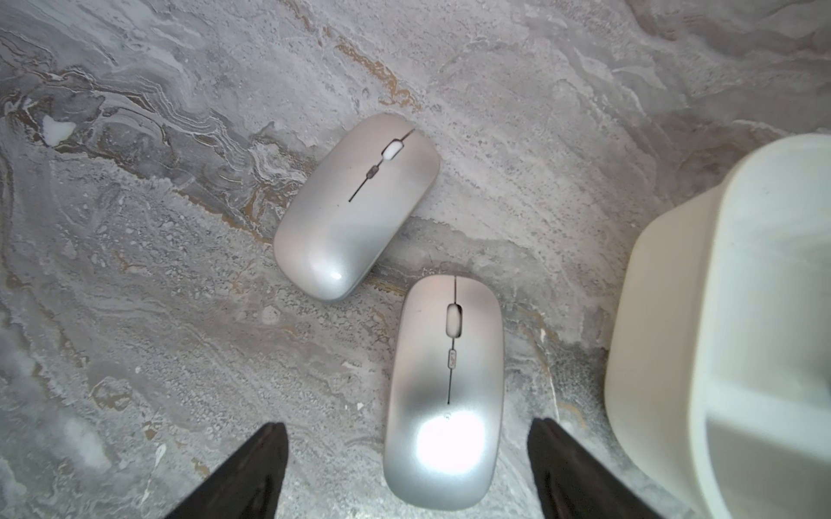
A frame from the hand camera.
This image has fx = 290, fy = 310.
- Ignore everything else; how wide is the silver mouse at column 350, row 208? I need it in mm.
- 54 millimetres.
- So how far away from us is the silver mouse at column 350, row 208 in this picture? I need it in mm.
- 151 millimetres.
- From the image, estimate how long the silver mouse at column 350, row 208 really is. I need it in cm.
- 10.8 centimetres.
